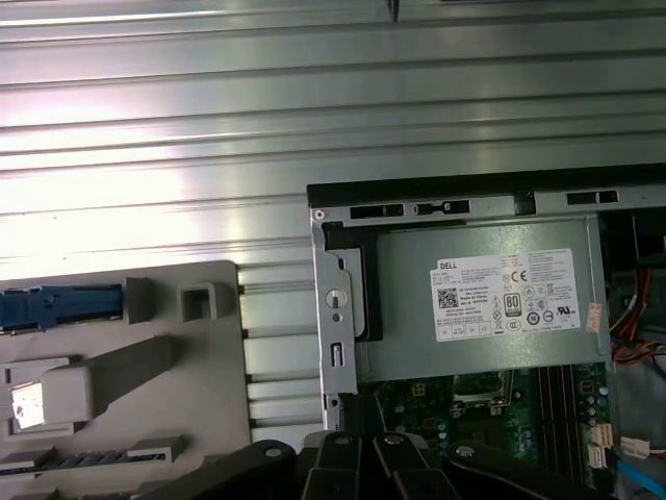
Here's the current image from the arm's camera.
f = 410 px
The distance between the lens and the grey moulded fixture at (x=207, y=417) is 14.0 inches.
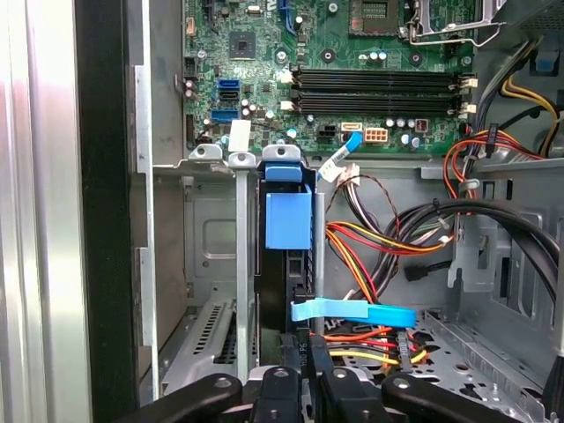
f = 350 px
The distance between the lens and pixel (x=461, y=85) is 11.1 inches.
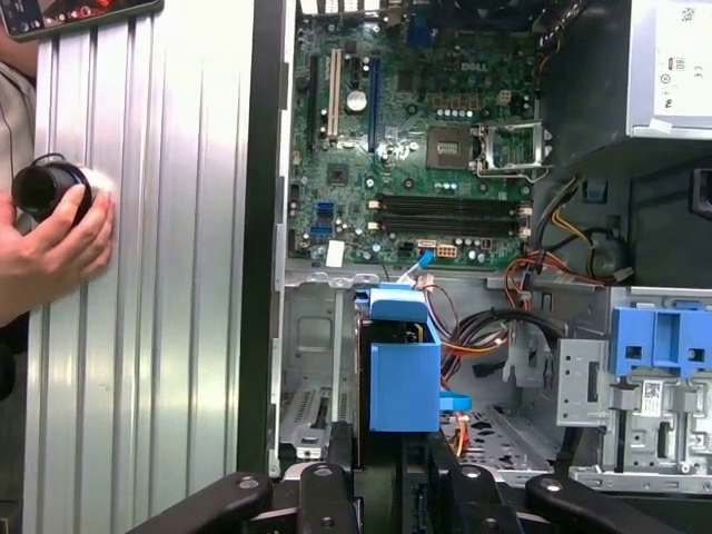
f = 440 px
The distance between the lens and the disk at (x=403, y=378) is 4.9 inches.
